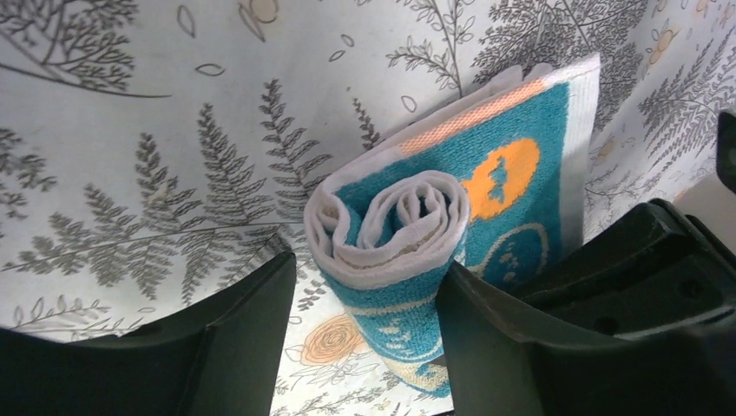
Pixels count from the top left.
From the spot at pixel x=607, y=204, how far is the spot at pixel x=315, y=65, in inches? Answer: 9.9
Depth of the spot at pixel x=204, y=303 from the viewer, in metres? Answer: 0.092
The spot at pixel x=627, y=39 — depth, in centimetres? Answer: 17.4
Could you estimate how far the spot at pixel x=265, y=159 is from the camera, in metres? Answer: 0.120
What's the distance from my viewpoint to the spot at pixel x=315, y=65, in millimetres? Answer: 111
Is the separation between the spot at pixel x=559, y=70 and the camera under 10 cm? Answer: nope
